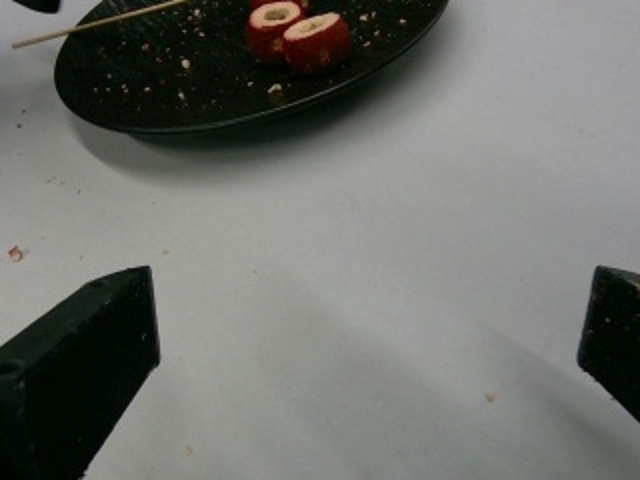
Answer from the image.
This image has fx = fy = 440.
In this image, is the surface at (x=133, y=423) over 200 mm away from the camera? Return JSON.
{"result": false}
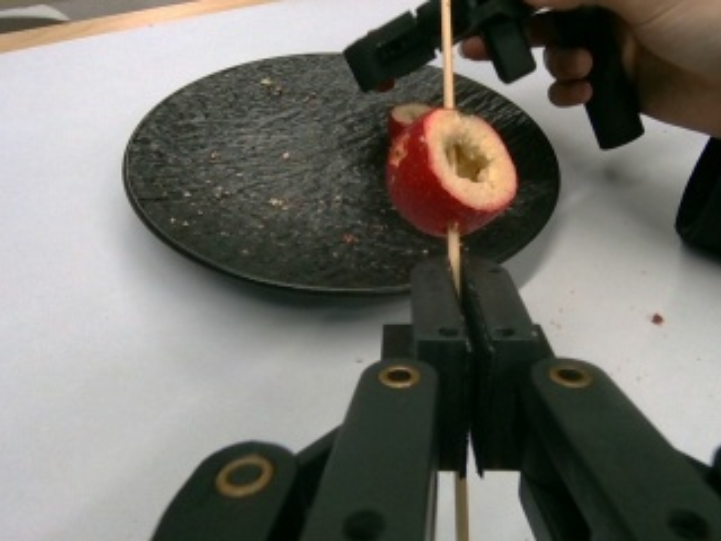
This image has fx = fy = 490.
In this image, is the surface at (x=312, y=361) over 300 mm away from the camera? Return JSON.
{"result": false}
